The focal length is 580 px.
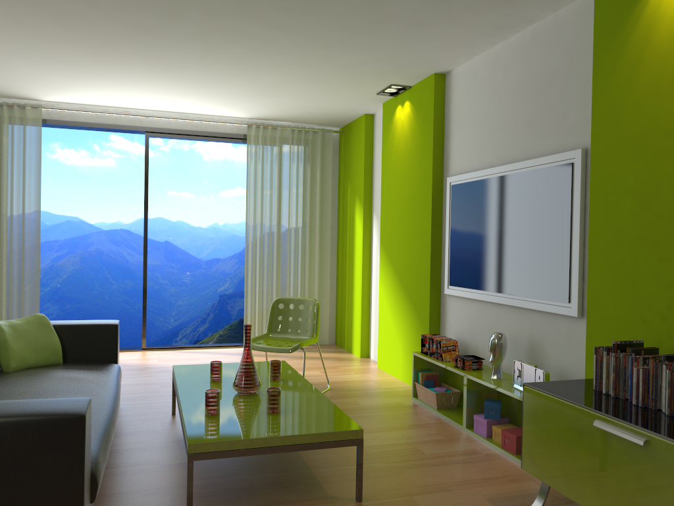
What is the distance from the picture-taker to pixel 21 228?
6.00m

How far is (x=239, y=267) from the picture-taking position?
12.8 metres

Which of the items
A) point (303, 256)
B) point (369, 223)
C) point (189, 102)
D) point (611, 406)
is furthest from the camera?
point (303, 256)

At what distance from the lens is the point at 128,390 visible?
4.76 meters

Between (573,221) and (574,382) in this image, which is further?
(573,221)

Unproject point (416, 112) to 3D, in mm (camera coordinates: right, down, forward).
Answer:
(690, -1222, 5076)

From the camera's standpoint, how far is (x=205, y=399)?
2.95 m

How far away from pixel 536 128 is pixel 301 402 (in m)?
2.21

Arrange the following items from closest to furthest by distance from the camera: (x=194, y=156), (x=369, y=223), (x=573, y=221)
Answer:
(x=573, y=221), (x=369, y=223), (x=194, y=156)

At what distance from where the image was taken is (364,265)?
20.7 feet

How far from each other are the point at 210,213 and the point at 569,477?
11.1 m

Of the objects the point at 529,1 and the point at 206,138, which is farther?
the point at 206,138

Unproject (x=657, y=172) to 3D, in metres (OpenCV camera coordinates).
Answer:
(1.46, -0.36, 2.66)

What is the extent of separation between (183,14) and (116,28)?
23.3 inches

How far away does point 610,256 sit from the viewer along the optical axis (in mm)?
2922

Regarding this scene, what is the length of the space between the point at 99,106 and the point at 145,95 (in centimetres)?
81

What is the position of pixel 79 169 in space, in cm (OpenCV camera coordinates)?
(-522, -169, 1181)

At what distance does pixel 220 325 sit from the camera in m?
12.8

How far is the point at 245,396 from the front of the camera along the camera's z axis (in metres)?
3.31

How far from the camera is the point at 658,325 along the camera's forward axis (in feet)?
8.66

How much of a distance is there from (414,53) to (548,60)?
42.0 inches

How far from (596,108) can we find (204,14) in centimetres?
237

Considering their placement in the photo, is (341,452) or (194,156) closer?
(341,452)
